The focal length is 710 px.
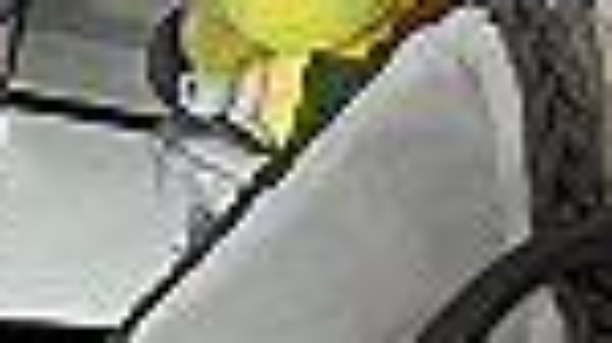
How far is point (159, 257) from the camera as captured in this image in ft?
4.307

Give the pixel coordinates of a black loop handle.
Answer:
(485, 298)

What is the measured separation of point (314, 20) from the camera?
0.461 m

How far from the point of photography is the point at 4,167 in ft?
3.344

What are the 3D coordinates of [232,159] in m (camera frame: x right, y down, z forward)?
(-0.068, -0.010, 0.654)

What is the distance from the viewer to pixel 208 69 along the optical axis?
594 millimetres

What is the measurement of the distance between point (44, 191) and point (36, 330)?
438 millimetres

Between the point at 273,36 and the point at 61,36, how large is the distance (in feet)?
1.583

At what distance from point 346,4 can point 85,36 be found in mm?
523

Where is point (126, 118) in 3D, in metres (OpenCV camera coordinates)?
(-0.234, -0.068, 0.921)

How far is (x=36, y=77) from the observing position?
89.7cm

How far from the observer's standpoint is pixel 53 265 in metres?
1.288

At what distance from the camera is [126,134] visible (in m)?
1.010

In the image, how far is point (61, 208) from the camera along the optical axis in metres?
1.138
